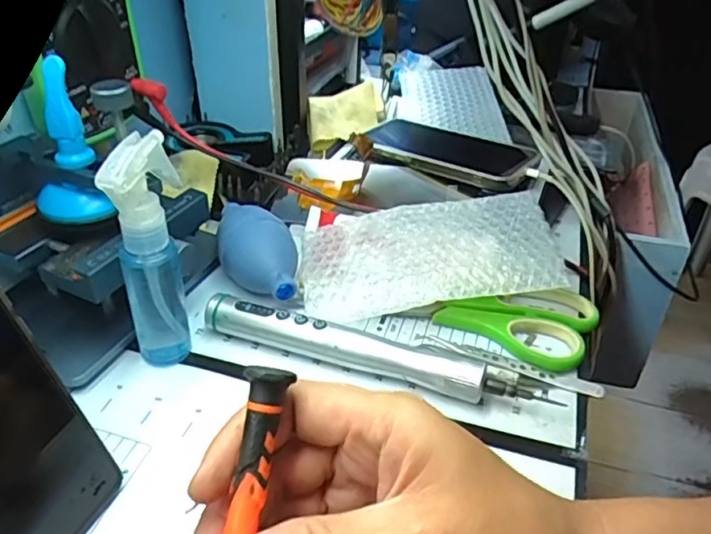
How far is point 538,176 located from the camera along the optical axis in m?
0.457

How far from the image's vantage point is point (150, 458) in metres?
0.300

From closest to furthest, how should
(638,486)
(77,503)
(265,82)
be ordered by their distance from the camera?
1. (77,503)
2. (265,82)
3. (638,486)

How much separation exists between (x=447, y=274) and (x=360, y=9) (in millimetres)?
220

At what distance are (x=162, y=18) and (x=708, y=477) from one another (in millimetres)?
1227

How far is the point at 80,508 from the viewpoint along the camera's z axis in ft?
0.902

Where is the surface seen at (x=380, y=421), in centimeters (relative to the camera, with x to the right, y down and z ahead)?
(0.9, 5.4, 20.6)

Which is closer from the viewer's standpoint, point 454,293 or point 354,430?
point 354,430

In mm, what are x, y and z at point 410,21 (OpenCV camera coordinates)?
(69, -309, 742)

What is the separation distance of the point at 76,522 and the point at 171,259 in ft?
0.442

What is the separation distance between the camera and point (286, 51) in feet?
1.660

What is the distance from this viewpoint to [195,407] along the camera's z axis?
1.071 ft

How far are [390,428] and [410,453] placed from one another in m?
0.011

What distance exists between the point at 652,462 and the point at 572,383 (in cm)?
98.6

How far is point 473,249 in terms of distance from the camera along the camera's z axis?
14.89 inches

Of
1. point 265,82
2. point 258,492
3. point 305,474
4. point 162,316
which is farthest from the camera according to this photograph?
point 265,82

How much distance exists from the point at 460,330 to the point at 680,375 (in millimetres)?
1199

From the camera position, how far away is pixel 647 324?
54.9cm

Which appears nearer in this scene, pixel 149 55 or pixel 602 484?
pixel 149 55

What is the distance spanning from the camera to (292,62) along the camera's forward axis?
512 mm

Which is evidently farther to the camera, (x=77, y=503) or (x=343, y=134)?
(x=343, y=134)

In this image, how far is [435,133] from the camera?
538 millimetres

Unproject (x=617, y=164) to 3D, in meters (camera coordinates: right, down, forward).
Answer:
(0.255, -0.100, 0.577)
